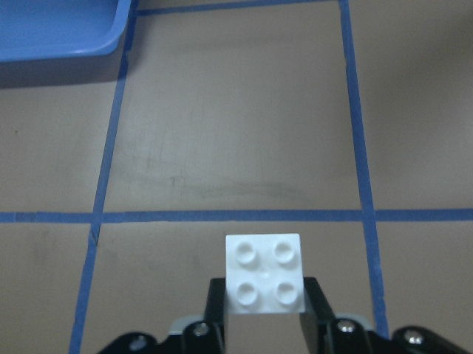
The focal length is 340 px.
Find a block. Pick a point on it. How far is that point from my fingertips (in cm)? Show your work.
Where the fingertips would meet: at (263, 300), depth ≈ 16.0 cm
Block: at (264, 280), depth ≈ 14.1 cm
Ahead = object depth - fingertip depth = 14.1 - 16.0 = -1.9 cm
Right of the fingertips ≈ -0.1 cm
Down from the fingertips ≈ -1.5 cm
Distance = √(ahead² + right² + down²) = √((-1.9)² + (-0.1)² + (-1.5)²) = 2.4 cm
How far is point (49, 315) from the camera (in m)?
0.291
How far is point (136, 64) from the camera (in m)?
0.377
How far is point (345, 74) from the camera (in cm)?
33.5
